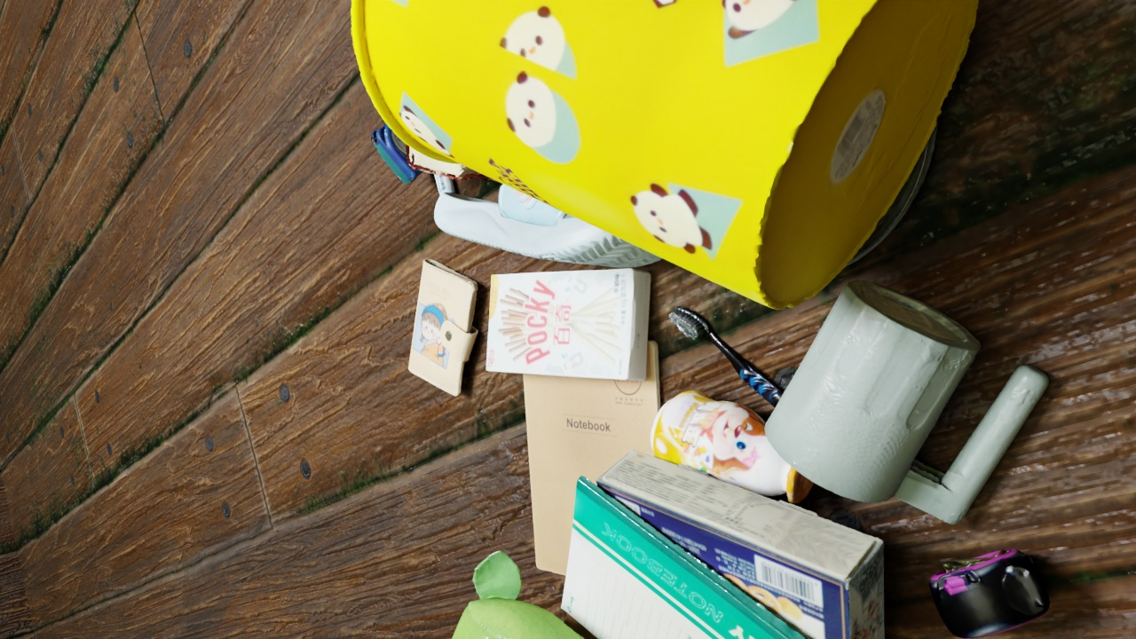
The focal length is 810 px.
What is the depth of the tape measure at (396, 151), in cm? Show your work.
Endpoints: (374, 130), (416, 178)
Actual span ~ 6.0 cm
Span in the image = sqrt((416 - 374)**2 + (178 - 130)**2) = 64 px
Distance from the camera = focal length * actual span / span in the image = 810 * 6.0 / 64 = 75.9 cm
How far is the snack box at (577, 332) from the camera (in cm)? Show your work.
Endpoints: (488, 325), (648, 325)
Actual span ~ 13.0 cm
Span in the image = 648 - 488 = 160 px
Distance from the camera = focal length * actual span / span in the image = 810 * 13.0 / 160 = 65.8 cm
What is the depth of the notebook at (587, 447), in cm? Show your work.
Endpoints: (552, 376), (564, 574)
Actual span ~ 16.5 cm
Span in the image = sqrt((564 - 552)**2 + (574 - 376)**2) = 198 px
Distance from the camera = focal length * actual span / span in the image = 810 * 16.5 / 198 = 67.5 cm
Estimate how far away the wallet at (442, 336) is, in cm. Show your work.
Endpoints: (453, 270), (436, 387)
Actual span ~ 11.4 cm
Span in the image = sqrt((453 - 436)**2 + (387 - 270)**2) = 118 px
Distance from the camera = focal length * actual span / span in the image = 810 * 11.4 / 118 = 78.3 cm
